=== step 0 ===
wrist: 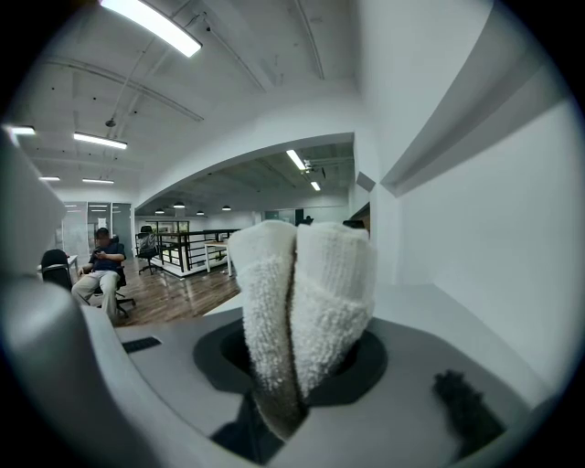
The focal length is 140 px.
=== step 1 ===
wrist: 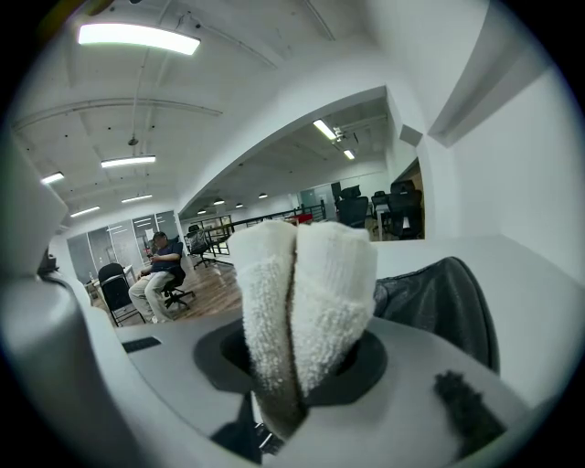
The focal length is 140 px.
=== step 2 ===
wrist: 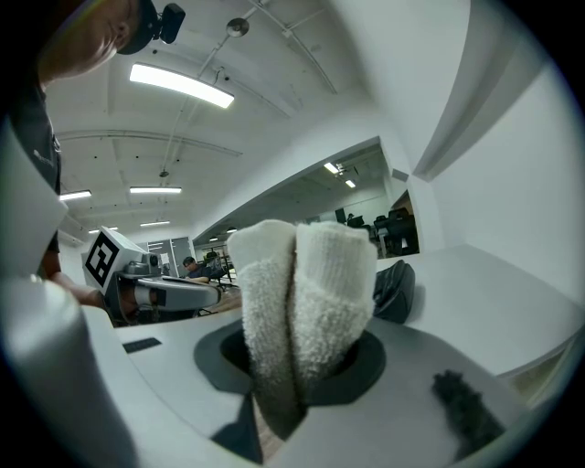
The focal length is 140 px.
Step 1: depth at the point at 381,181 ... 4.7 metres
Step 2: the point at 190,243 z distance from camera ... 5.6 metres
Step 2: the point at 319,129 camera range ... 1.9 metres
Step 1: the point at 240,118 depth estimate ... 1.9 metres
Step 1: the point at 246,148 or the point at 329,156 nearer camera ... The point at 246,148
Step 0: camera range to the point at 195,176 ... 2.3 metres
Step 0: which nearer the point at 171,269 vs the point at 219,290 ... The point at 219,290
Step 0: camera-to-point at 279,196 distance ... 5.6 metres
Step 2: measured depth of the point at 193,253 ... 5.6 metres
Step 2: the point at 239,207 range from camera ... 3.3 metres
